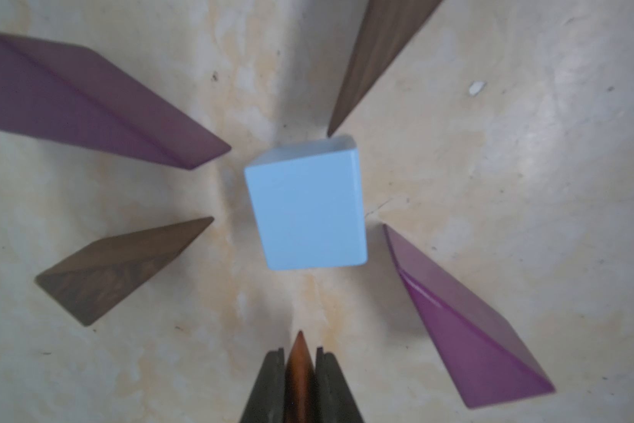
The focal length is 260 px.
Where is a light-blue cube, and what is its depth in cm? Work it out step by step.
Location: (302, 179)
Edges: (253, 209), (362, 199)
Size in the image = √((362 - 253)² + (209 - 199)²) = 109 px
Physical size ≈ 2.8 cm
Distance = focal length · physical size / size in the image = 260 · 2.8 / 109 = 6.7 cm
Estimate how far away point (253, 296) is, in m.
0.117
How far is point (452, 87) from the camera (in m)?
0.076
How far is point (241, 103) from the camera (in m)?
0.086
